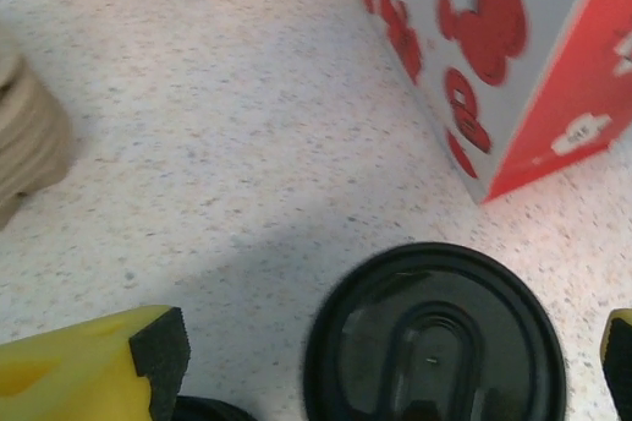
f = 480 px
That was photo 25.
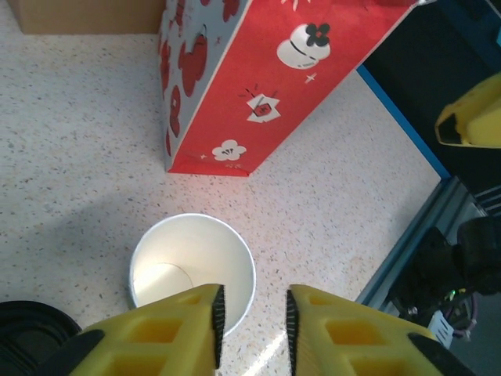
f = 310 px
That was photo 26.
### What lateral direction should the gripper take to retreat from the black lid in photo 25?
left

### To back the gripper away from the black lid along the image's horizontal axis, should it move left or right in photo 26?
right

